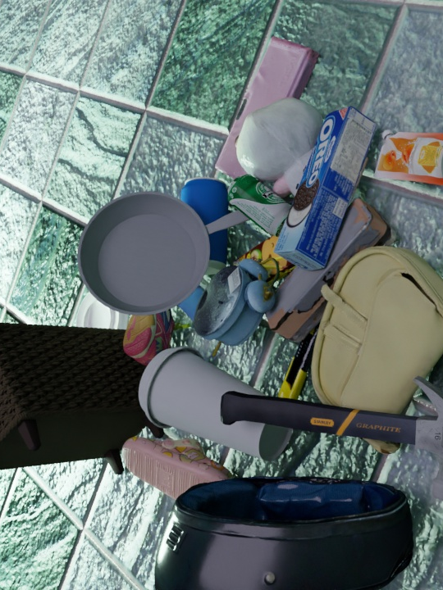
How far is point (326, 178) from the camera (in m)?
1.005
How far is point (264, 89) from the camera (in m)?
1.179
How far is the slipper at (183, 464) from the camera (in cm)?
116.3
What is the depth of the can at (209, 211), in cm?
121.9
